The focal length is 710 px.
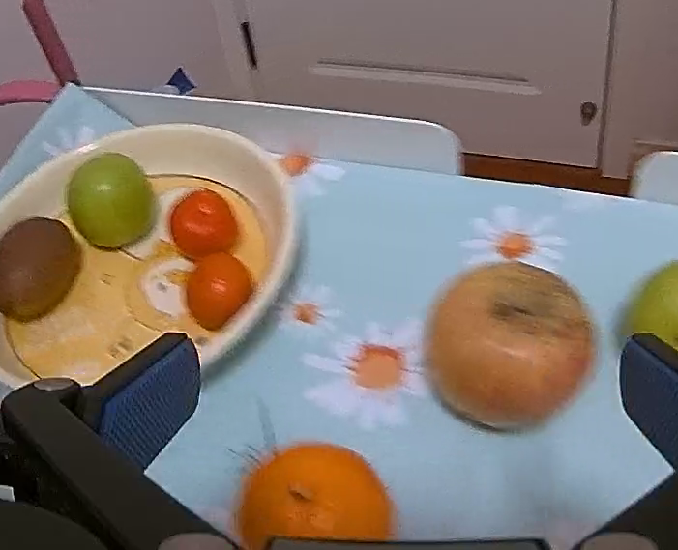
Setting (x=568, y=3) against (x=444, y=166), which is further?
(x=568, y=3)

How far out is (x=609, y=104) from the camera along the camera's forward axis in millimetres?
1329

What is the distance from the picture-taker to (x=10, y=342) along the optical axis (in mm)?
376

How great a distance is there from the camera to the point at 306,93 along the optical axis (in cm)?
158.0

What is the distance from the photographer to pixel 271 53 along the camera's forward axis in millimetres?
1519

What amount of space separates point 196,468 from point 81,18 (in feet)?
3.253

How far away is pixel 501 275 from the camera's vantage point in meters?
0.298

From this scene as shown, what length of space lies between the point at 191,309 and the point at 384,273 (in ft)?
0.340

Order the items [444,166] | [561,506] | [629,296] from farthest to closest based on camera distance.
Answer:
[444,166]
[629,296]
[561,506]

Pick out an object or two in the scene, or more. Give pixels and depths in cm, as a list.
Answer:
- cream plate (272,168): 40.0 cm
- large yellow-red apple (512,347): 27.4 cm

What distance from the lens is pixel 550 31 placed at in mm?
1251

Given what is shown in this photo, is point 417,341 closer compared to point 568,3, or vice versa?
point 417,341

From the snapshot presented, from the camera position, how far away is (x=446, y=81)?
4.671 ft

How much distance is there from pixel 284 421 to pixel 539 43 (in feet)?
3.754

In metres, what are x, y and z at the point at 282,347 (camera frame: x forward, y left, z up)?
(0.364, 0.028, -0.037)

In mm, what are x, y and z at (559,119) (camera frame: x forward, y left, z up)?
(1399, -449, 313)

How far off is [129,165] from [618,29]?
42.65 inches

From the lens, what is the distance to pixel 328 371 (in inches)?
13.82
